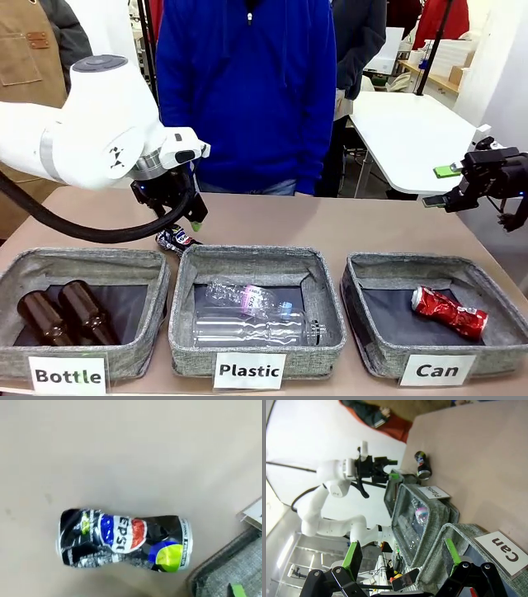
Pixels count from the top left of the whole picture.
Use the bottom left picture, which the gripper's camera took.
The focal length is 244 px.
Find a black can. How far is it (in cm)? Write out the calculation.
Position in the image: (125, 541)
Edges: (58, 537), (192, 543)
Size in pixels = √((192 - 58)² + (543 - 537)²) = 134 px
Physical size ≈ 12.5 cm
Distance = focal length · physical size / size in pixels = 244 · 12.5 / 134 = 22.8 cm
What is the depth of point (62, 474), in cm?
28.0
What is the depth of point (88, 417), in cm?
27.0
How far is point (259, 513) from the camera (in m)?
0.233
